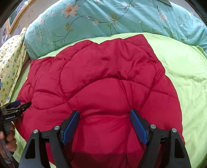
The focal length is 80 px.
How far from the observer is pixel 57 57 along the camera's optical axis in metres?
0.195

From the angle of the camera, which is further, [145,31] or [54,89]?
[145,31]

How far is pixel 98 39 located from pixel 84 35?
94 millimetres

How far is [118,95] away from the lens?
108mm

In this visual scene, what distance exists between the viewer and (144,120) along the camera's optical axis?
7.5 cm

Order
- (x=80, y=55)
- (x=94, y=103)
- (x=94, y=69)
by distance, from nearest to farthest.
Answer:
(x=94, y=103) → (x=94, y=69) → (x=80, y=55)

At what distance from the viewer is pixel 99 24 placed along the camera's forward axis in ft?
1.177

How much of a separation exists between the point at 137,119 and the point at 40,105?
150 millimetres

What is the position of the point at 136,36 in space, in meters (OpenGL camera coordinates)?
(0.082, 0.119, -0.167)

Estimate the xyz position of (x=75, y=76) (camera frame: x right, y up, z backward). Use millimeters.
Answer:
(-46, 12, -127)

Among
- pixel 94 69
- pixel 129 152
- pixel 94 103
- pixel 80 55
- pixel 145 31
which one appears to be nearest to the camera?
pixel 129 152

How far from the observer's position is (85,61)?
0.141m

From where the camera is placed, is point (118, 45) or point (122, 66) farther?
point (118, 45)

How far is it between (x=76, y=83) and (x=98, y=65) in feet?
0.147

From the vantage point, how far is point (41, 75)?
16.7cm

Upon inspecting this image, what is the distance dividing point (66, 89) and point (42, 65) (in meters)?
0.193

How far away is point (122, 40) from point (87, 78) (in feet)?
0.420

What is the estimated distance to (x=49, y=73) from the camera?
0.501 ft

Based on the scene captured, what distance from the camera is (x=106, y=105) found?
10.4 cm

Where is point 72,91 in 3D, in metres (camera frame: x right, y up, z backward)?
(-0.048, -0.012, -0.119)

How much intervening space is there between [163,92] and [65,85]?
0.511ft

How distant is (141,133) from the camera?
0.064m

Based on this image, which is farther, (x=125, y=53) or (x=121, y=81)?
(x=125, y=53)
